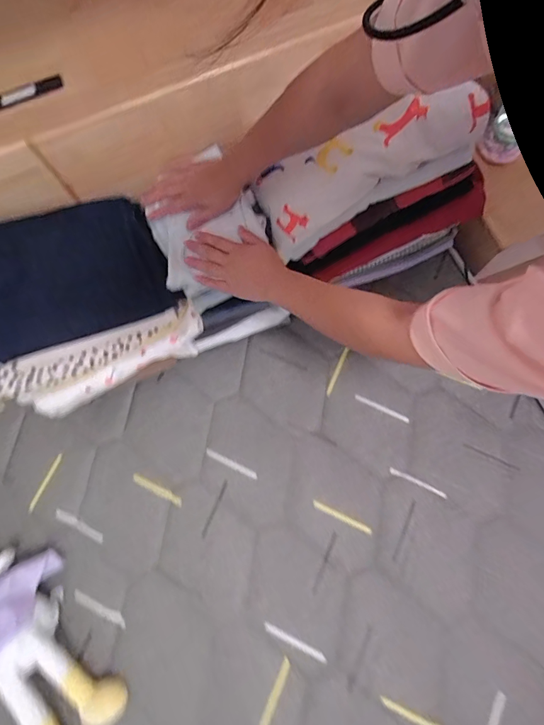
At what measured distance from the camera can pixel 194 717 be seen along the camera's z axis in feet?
2.070

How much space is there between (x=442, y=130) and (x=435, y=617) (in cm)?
78.0

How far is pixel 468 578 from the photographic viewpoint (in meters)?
0.661

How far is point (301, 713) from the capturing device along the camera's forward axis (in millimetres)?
625

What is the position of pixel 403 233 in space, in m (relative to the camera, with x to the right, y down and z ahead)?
(0.222, -0.218, 0.624)

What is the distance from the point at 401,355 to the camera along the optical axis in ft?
1.154

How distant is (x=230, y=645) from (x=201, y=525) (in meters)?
0.205

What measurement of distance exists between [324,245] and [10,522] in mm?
781

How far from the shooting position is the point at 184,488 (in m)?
0.720

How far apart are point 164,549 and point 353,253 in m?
0.641

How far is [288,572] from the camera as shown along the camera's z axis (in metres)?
0.678

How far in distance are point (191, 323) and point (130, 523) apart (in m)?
0.404

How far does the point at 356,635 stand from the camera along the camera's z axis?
64.6 cm

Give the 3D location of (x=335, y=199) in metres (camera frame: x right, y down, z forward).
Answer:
(0.094, -0.240, 0.542)

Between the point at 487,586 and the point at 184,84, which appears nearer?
the point at 184,84

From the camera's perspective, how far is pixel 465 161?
556mm

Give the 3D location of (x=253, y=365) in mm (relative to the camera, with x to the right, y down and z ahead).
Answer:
(-38, 6, 757)

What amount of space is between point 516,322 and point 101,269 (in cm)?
54.4

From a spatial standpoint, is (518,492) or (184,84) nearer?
(184,84)

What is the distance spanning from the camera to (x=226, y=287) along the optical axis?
1.768 ft
